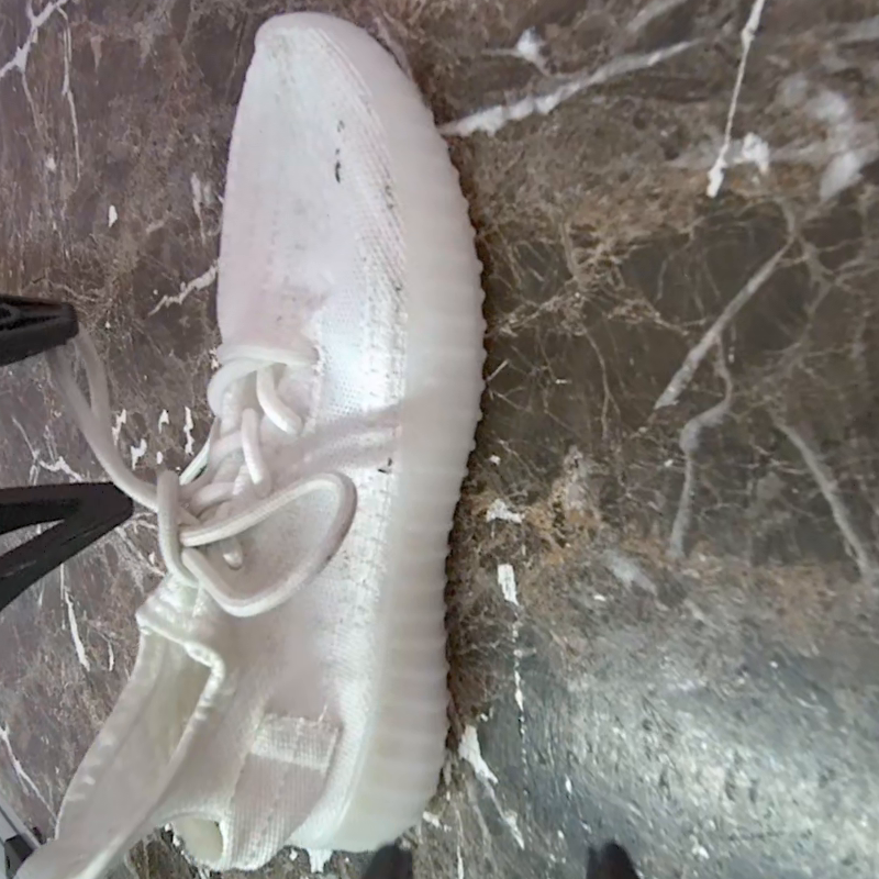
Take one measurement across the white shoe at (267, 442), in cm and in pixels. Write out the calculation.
Actual size ≈ 22.4 cm
Edges: (223, 870), (312, 14)
Size in pixels = sqrt((312 - 223)^2 + (870 - 14)^2) = 861 px
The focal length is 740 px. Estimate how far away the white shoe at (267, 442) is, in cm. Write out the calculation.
Depth = focal length * actual size / size in pixels = 740 * 22.4 / 861 = 19.3 cm
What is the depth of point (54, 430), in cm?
44.8
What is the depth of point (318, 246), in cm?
21.2
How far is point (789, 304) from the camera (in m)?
0.158
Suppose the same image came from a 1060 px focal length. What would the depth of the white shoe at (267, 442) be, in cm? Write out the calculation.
Depth = focal length * actual size / size in pixels = 1060 * 22.4 / 861 = 27.6 cm
